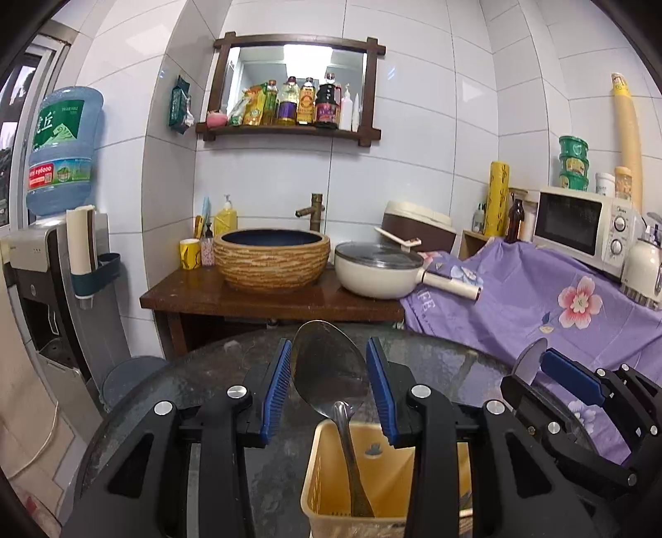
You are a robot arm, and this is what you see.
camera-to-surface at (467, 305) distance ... 66.8 cm
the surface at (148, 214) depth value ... 63.5 cm
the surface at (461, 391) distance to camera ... 38.0 cm
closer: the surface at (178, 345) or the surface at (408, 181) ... the surface at (178, 345)
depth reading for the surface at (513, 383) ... 10.5 cm
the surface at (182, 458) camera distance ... 5.6 cm
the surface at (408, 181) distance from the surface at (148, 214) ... 105.3 cm
